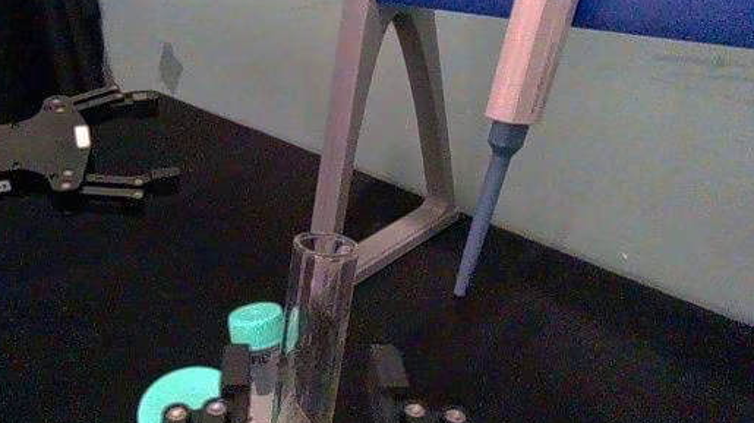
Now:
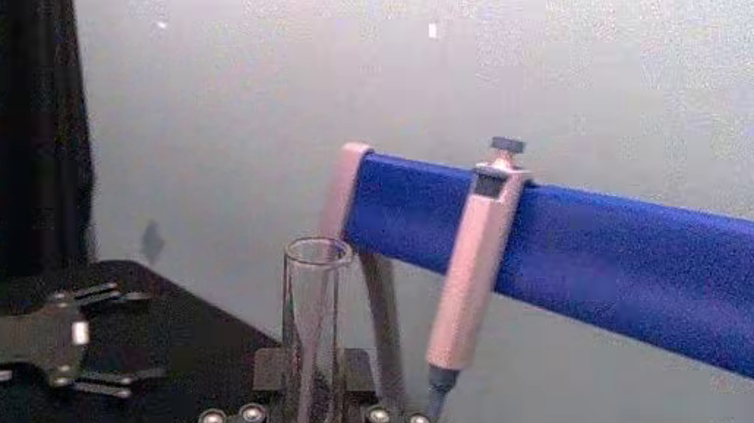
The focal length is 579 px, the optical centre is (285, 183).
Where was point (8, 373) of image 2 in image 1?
[7, 184]
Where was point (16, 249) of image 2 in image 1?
[33, 91]
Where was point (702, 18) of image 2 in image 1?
out of view
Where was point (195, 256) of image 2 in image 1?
[215, 75]
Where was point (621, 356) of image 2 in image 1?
[719, 112]
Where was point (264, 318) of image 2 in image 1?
[294, 130]
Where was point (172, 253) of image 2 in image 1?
[191, 75]
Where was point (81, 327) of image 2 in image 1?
[82, 131]
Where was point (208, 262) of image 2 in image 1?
[230, 79]
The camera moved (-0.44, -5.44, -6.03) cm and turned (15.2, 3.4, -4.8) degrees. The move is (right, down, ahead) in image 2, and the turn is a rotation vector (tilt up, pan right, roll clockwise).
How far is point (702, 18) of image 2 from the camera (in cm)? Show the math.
Same point in image 1: out of view, so can't triangulate
Estimated depth ≈ 35.3 cm
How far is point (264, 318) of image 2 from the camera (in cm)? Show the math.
Same point in image 1: (294, 130)
Lens distortion: small
Corrected for the turn = (294, 130) rotated by (-15.2, -3.4, 4.8) degrees = (257, 284)
Parallax in y = 284 - 318 = -34 px
Pixels from centre = 284 - 183 = 101 px
Depth = (focal length * move down - pixels from centre * move ahead) / parallax = (579 * (-5.44) - 101 * (-6.03)) / (-34) = (-3149.76 - (-609.03)) / (-34) = -2540.73 / (-34) = 74.7 cm
